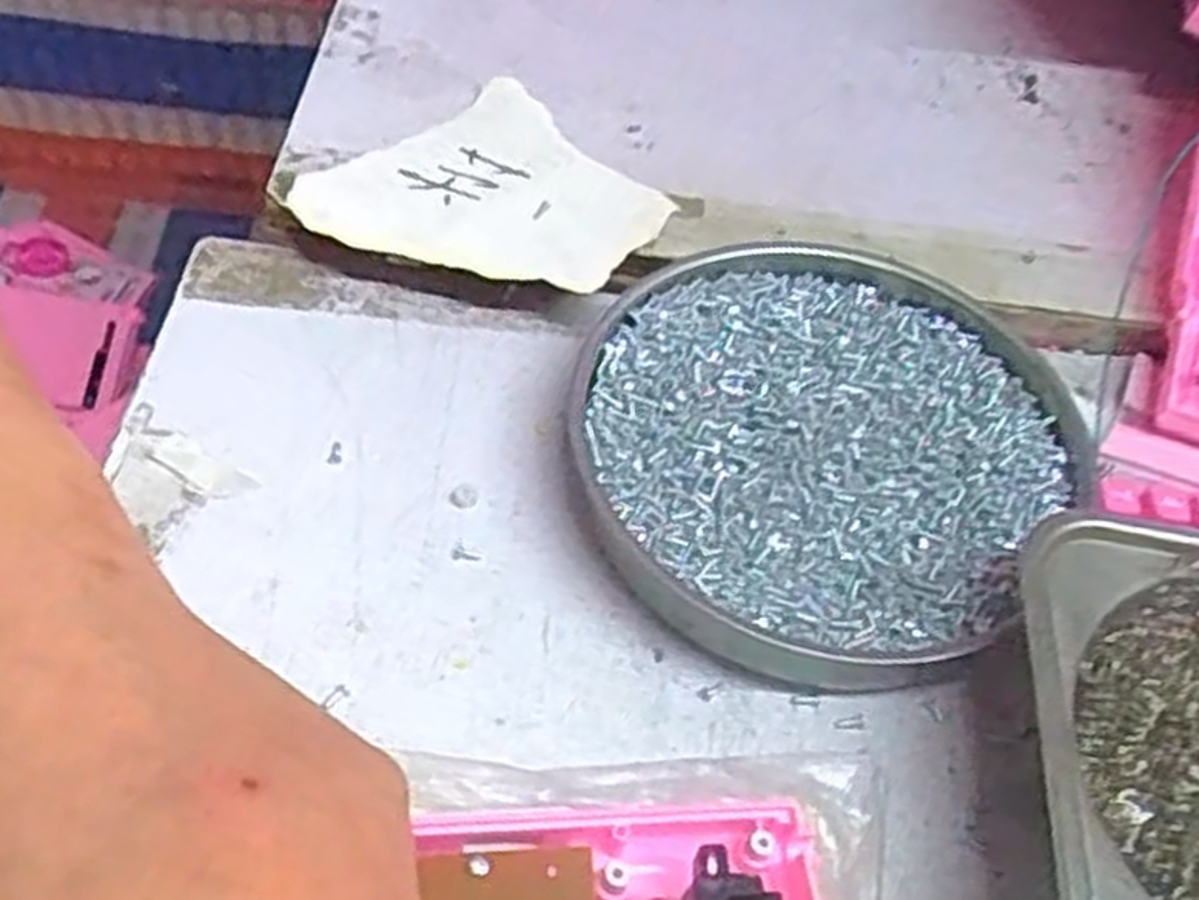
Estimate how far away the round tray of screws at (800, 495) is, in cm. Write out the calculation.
Edge pixels: (569, 450), (1095, 450)
Physical size ≈ 14.3 cm
Size in pixels = 1095 − 569 = 526 px
Focal length ≈ 1200 px
Depth = focal length × physical size / size in pixels = 1200 × 14.3 / 526 = 32.6 cm
